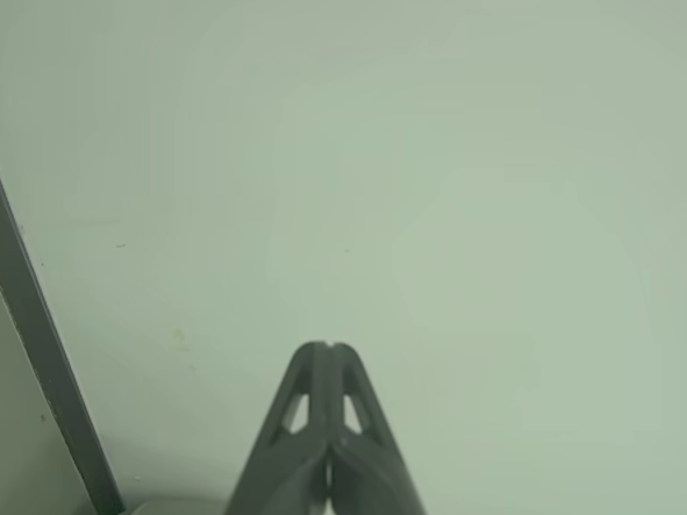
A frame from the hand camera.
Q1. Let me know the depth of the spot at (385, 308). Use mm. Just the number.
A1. 663

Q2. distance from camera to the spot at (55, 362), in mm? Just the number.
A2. 720

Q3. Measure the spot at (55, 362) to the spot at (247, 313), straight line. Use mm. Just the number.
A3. 278

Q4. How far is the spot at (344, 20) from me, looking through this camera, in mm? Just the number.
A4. 559

